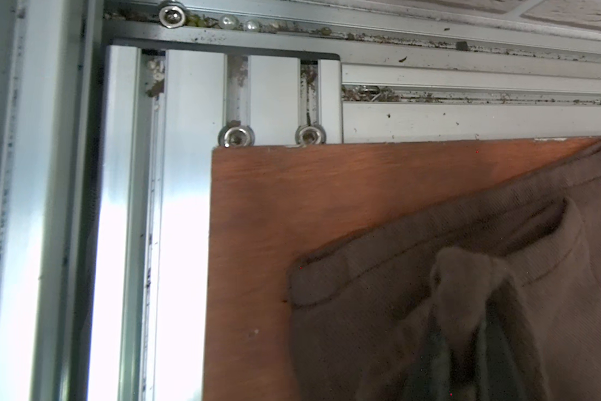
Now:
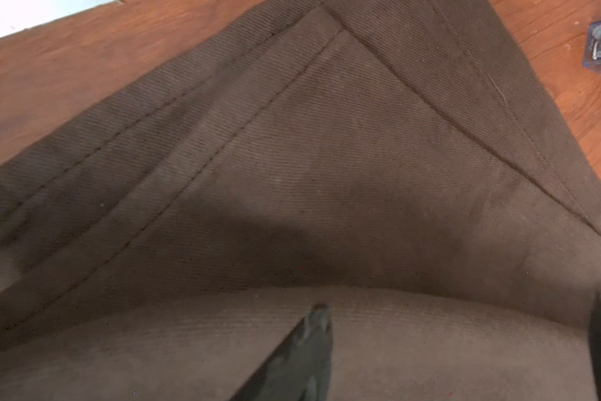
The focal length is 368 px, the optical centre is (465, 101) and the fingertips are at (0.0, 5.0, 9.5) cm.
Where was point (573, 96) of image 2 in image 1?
out of view
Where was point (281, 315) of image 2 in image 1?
out of view
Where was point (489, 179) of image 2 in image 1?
out of view
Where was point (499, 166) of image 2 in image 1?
out of view
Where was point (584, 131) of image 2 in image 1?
out of view
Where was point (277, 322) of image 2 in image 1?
out of view
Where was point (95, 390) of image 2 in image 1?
out of view
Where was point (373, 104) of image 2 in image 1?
[575, 288]
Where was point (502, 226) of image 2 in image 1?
out of view
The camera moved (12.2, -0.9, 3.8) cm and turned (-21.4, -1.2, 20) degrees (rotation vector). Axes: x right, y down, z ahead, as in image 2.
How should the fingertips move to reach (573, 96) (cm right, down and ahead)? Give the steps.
Same point in image 1: out of view, so can't triangulate
Depth by eye ≈ 23.1 cm
Right of the camera = (x - centre x) · depth / focal length = (573 - 465) · 23.1 / 368 = 6.8 cm
Down from the camera = (y - centre y) · depth / focal length = (96 - 101) · 23.1 / 368 = -0.3 cm
From the fingertips = (right, down, depth) - fingertips = (6.8, -0.3, 23.1) - (0.0, 5.0, 9.5) = (6.8, -5.3, 13.6) cm
Between the fingers? no
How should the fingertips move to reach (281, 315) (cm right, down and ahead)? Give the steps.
Same point in image 1: out of view, so can't triangulate
Depth by eye ≈ 12.5 cm
Right of the camera ≈ -6.3 cm
Down from the camera ≈ 6.8 cm
From the fingertips = (right, down, depth) - fingertips = (-6.3, 6.8, 12.5) - (0.0, 5.0, 9.5) = (-6.3, 1.8, 3.0) cm
Between the fingers? no
